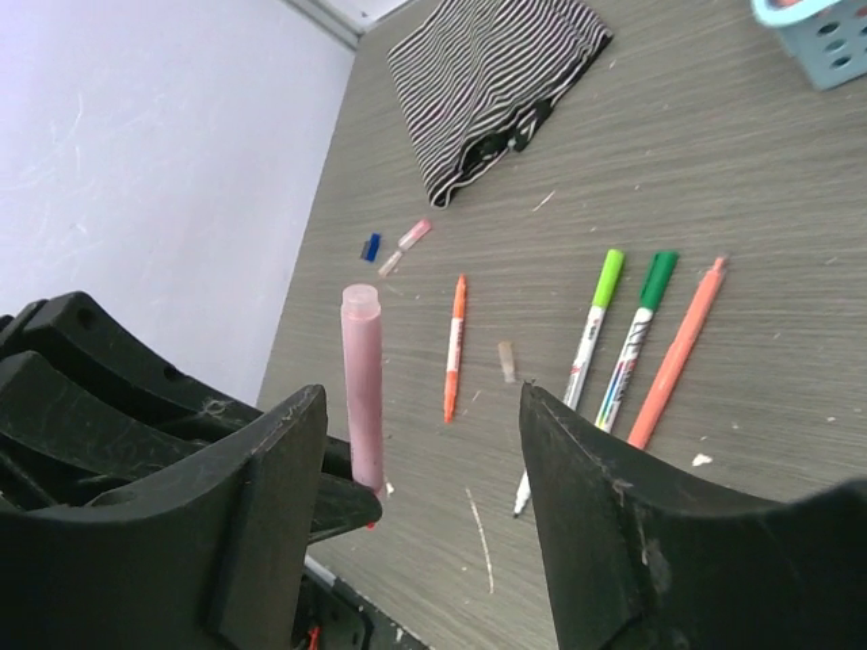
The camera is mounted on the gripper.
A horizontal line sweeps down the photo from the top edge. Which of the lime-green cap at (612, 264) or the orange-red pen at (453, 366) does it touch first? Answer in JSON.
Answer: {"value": "the lime-green cap"}
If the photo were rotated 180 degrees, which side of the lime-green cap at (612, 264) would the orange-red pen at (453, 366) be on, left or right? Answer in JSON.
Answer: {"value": "right"}
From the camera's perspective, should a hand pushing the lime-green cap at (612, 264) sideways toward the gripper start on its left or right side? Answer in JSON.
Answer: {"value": "right"}
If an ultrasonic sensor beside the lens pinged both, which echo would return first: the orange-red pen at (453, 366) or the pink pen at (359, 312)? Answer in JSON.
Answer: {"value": "the pink pen"}
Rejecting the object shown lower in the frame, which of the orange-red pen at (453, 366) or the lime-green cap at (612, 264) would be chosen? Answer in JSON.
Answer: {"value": "the lime-green cap"}
